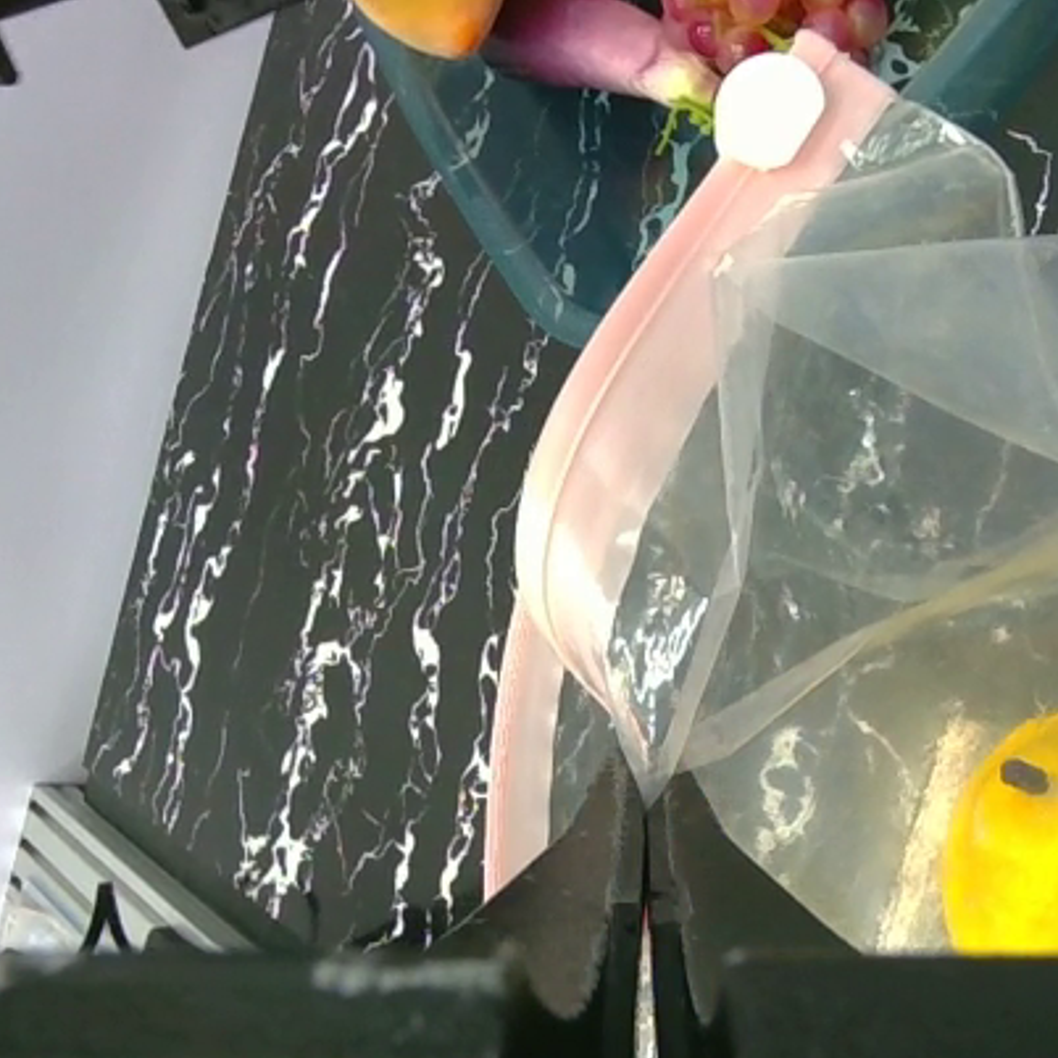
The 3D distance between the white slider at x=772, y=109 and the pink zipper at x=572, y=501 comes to 6.3 centimeters.
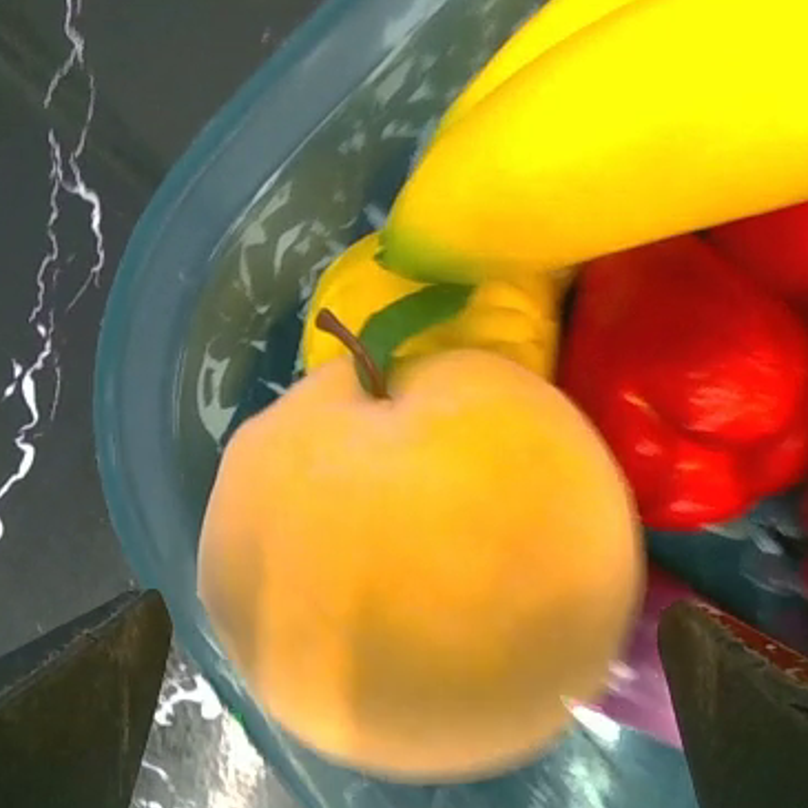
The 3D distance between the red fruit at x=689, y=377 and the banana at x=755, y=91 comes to 6.5 centimeters.
